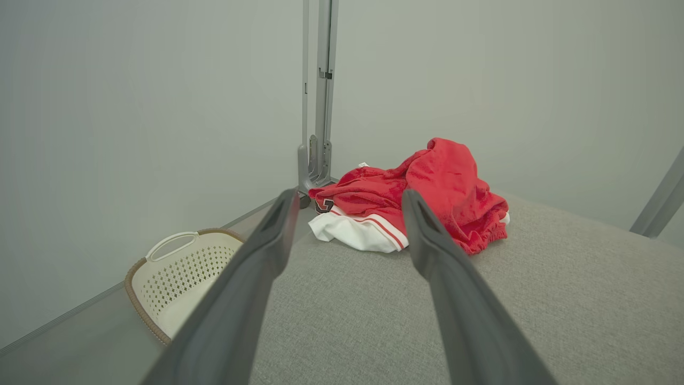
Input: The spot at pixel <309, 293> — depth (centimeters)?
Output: 28.6
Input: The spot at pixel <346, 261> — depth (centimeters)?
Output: 32.4
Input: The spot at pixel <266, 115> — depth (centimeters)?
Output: 78.6
